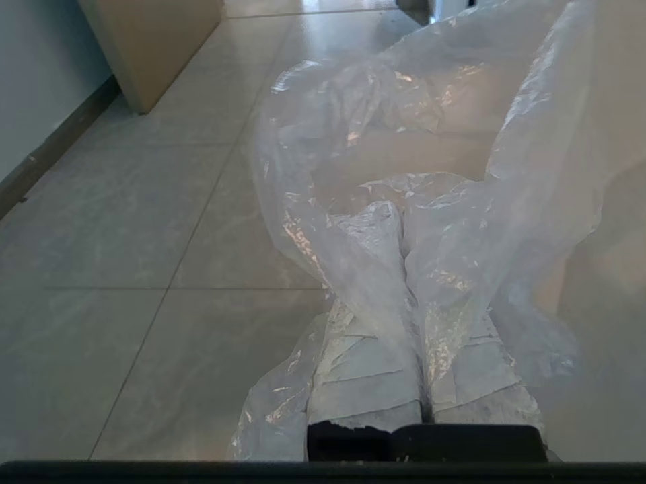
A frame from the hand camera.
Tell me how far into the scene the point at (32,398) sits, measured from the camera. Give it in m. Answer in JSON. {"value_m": 0.895}
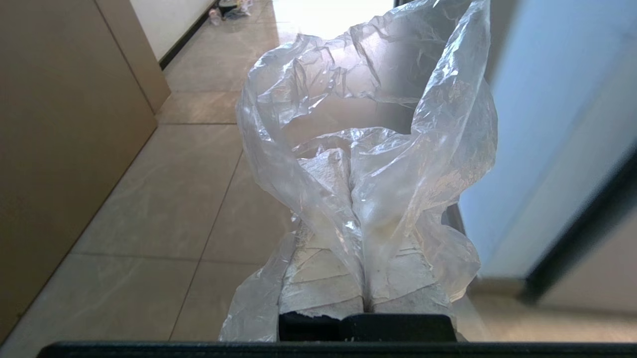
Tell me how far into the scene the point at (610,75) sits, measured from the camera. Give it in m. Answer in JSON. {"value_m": 0.377}
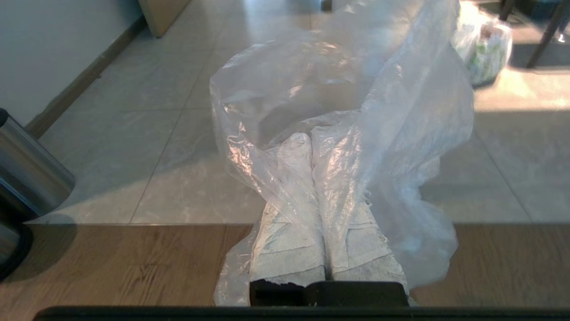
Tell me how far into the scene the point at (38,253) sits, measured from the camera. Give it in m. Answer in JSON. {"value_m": 0.869}
